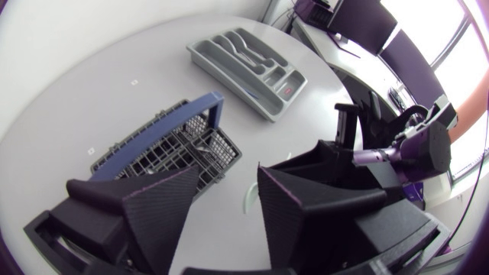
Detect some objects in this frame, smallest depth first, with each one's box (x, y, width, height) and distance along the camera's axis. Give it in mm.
1. dishwasher cutlery basket: [90, 92, 151, 102], 277 mm
2. gray cutlery tray: [186, 28, 121, 94], 569 mm

